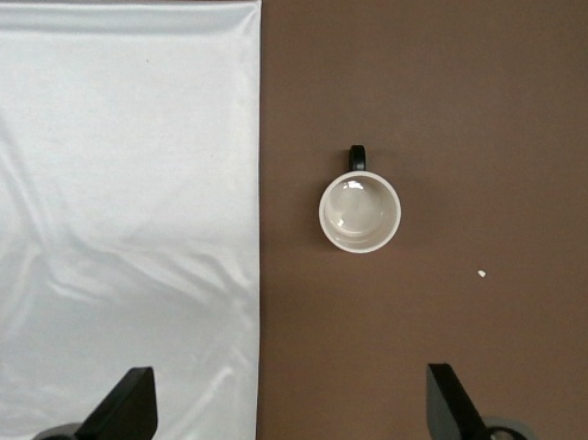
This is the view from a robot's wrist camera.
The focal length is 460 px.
In camera coordinates, the spot at (248, 51) has a depth of twenty-three inches.
The camera depth at the spot at (346, 161) is twenty-four inches.
Measured from the camera, the spot at (139, 17) is twenty-four inches away.
The image puts the spot at (493, 107) at a depth of twenty-three inches.
Along the camera's viewing axis, the spot at (62, 237) is twenty-five inches out.
The distance between the camera and the spot at (35, 228) comes out to twenty-five inches.
